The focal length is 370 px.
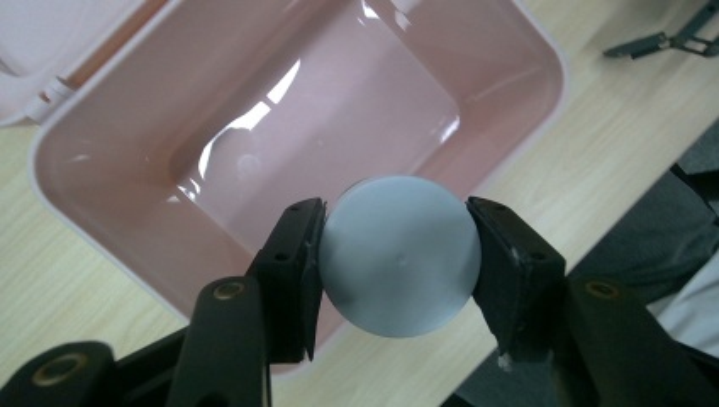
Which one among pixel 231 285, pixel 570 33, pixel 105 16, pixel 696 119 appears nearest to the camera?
pixel 231 285

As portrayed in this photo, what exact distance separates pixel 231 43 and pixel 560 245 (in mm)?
312

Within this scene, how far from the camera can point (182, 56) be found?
0.199m

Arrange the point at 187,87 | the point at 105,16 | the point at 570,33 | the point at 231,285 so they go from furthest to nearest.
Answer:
the point at 570,33 > the point at 187,87 > the point at 105,16 > the point at 231,285

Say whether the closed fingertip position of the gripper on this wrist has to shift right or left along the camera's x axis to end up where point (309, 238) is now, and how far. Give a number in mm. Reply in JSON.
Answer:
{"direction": "left", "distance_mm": 21}

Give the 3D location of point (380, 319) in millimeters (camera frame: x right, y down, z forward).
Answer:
(5, 26, 83)

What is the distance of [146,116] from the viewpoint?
0.218m

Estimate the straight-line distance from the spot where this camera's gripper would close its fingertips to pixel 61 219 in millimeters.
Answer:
146

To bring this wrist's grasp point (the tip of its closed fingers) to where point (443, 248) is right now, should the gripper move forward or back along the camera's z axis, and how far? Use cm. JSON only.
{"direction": "back", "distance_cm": 3.1}

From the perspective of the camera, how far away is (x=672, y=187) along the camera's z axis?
41.1 cm

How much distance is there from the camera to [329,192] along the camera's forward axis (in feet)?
0.973

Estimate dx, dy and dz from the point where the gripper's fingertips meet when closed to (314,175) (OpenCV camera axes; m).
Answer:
(-0.045, -0.030, 0.180)

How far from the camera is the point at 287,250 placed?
0.075m

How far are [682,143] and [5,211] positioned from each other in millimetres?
557

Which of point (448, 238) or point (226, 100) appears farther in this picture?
point (226, 100)

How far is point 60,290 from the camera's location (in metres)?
0.280

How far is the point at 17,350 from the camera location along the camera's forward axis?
281mm

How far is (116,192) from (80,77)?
0.223 feet

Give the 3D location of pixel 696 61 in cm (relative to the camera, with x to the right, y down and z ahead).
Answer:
(29.6, -12.5, 32.2)

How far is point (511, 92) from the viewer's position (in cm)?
22.2

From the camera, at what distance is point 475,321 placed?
0.326 meters

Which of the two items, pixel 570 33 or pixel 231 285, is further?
pixel 570 33

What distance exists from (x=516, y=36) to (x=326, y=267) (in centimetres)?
16.9

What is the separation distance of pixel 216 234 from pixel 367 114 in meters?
0.148

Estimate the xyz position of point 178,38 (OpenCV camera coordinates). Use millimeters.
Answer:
(-89, -81, 180)

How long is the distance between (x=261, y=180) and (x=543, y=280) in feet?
0.814

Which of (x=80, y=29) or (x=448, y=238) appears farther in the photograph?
(x=80, y=29)
